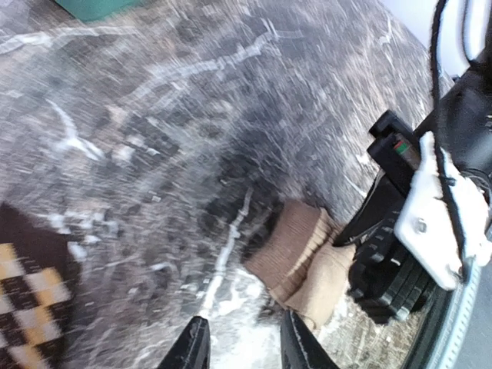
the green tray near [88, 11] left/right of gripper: Left.
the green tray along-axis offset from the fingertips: 0.17 metres.
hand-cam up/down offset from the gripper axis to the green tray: 0.16 metres up.
